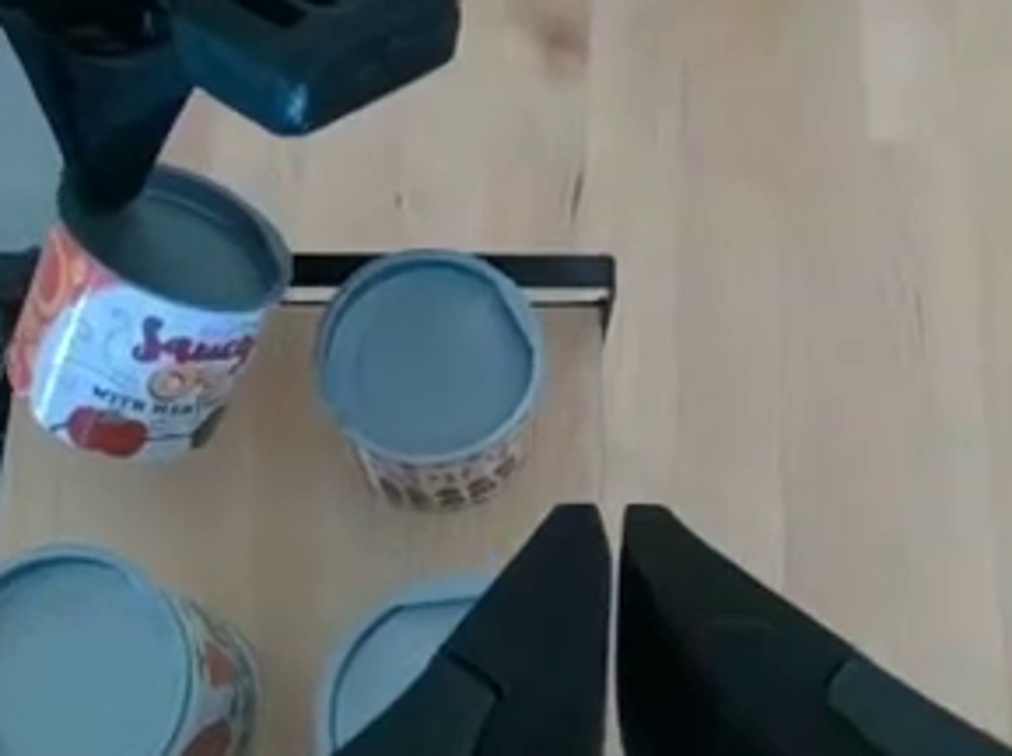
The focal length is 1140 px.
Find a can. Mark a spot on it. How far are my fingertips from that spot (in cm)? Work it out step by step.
Where the fingertips would meet: at (590, 568), depth ≈ 10.9 cm
Can: at (162, 274), depth ≈ 31.3 cm
Forward = object depth − fingertip depth = 31.3 − 10.9 = 20.4 cm
Right of the fingertips ≈ -9.8 cm
Down from the fingertips ≈ -4.6 cm
Distance = √(forward² + right² + down²) = √(20.4² + (-9.8)² + (-4.6)²) = 23.1 cm
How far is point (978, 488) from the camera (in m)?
0.508
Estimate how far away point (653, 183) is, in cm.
56.8
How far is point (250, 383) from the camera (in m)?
0.378
